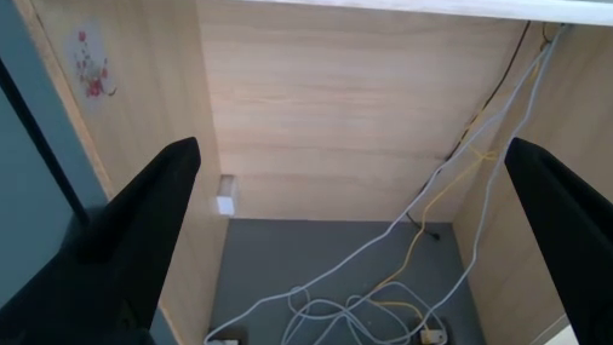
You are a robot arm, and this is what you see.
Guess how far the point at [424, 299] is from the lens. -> 113.7 centimetres
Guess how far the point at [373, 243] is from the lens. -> 123.5 centimetres
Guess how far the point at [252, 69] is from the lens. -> 89.9 centimetres
